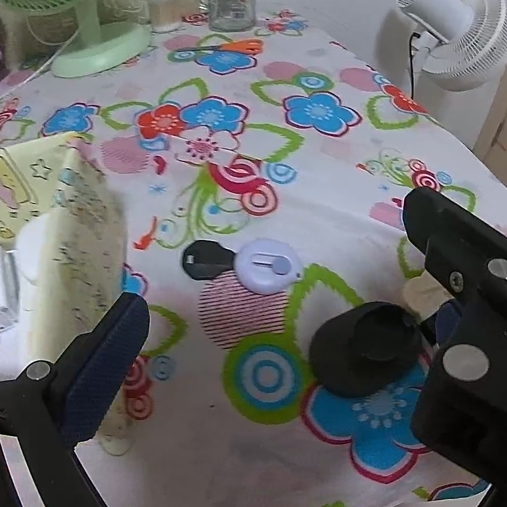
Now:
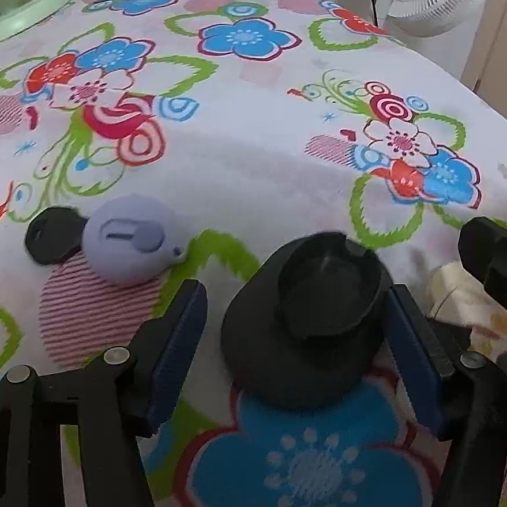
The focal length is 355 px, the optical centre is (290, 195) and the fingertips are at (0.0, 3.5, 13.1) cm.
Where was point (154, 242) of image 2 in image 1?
[285, 269]
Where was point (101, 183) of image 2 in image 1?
[233, 225]
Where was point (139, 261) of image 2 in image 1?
[276, 280]
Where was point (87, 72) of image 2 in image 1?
[195, 128]
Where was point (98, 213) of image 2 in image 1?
[245, 249]
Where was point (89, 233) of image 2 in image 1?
[240, 261]
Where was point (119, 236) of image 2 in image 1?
[262, 264]
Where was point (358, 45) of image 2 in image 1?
[403, 124]
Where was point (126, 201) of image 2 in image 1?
[264, 242]
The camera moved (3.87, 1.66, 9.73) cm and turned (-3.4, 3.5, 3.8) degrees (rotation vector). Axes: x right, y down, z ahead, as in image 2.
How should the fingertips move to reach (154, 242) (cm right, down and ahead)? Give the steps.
Same point in image 1: (285, 269)
Lens distortion: small
Corrected for the turn = (285, 269) rotated by (3.4, -3.5, -3.8) degrees = (268, 248)
Shift in x = 268 − 154 = 114 px
Pixels from centre = 268 − 290 = -22 px
Depth = (focal length × move right − pixels from centre × move ahead) ÷ shift = (355 × 3.87 − (-22) × 9.73) ÷ 114 = (1373.85 − (-214.06)) ÷ 114 = 1587.91 ÷ 114 = 13.9 cm
Right of the camera ≈ -5.7 cm
Down from the camera ≈ 2.0 cm
From the fingertips = (right, down, depth) − fingertips = (-5.7, 2.0, 13.9) − (0.0, 3.5, 13.1) = (-5.7, -1.5, 0.8) cm
Would the fingertips close on that exact spot? no
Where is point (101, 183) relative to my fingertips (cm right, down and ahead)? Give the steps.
Same point in image 1: (233, 225)
Lens distortion: too large to triangulate
Depth by eye ≈ 16.1 cm
Right of the camera ≈ -9.5 cm
Down from the camera ≈ -0.6 cm
From the fingertips = (right, down, depth) − fingertips = (-9.5, -0.6, 16.1) − (0.0, 3.5, 13.1) = (-9.5, -4.1, 3.0) cm
Would the fingertips close on that exact spot? no
